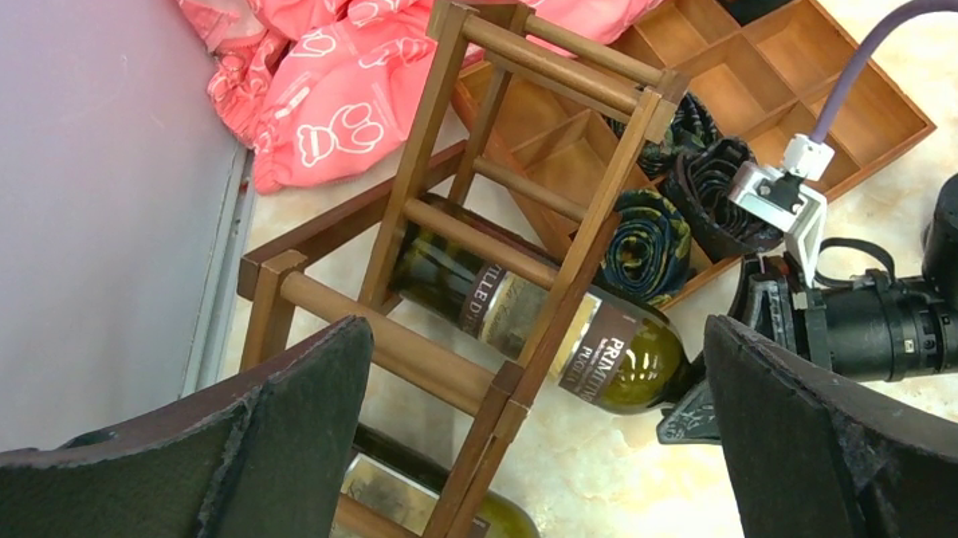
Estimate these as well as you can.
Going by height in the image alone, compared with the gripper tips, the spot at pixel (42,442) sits lower.
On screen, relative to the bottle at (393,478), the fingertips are higher.
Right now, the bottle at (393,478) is 16.6 centimetres from the gripper tips.
